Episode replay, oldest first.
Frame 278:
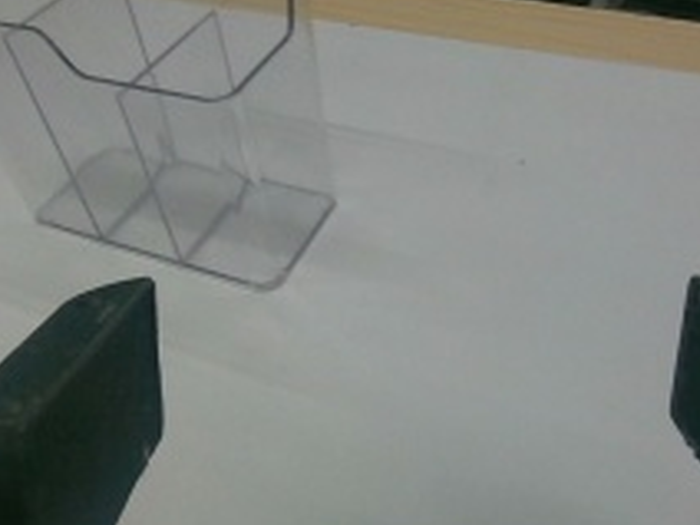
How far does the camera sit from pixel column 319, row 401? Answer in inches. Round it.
9 inches.
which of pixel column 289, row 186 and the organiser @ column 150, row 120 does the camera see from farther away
Pixel column 289, row 186.
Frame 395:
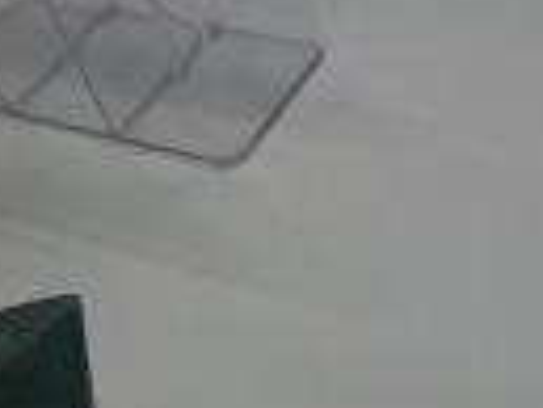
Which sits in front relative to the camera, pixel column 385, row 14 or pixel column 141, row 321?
Pixel column 141, row 321.
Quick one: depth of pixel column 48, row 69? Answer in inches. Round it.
11 inches.
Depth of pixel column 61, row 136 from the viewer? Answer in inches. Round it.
12 inches.
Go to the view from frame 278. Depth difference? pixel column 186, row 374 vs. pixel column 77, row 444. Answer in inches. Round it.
7 inches.
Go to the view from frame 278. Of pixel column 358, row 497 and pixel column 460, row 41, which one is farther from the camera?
Pixel column 460, row 41.
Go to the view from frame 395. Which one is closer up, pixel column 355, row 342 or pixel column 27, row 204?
Pixel column 355, row 342.
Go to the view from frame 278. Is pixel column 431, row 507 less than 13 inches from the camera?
Yes.
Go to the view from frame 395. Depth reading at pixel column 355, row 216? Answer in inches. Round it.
10 inches.
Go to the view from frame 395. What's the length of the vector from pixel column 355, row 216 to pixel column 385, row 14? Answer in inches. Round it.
4 inches.
